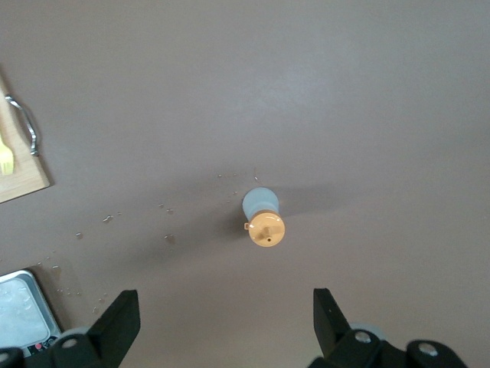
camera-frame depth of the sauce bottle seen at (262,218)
approx. 43.4 cm

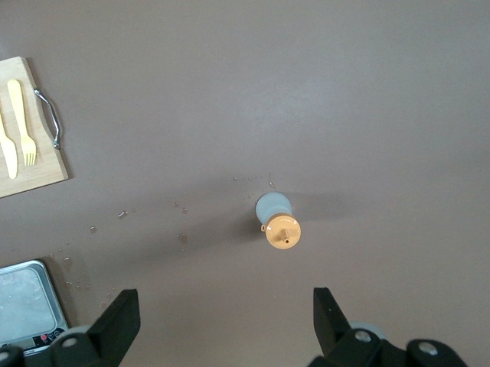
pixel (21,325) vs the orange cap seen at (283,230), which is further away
pixel (21,325)

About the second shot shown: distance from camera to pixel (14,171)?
approx. 56.8 cm

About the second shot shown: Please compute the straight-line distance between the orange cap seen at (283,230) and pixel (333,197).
approx. 20.8 cm

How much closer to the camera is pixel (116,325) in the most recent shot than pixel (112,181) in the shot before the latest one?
45.9 cm

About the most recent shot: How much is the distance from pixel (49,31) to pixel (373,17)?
approx. 61.2 cm

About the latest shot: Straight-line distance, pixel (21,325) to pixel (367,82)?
approx. 84.3 cm

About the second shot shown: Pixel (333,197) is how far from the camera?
approx. 60.5 cm

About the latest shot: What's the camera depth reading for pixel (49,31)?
approx. 55.2 cm

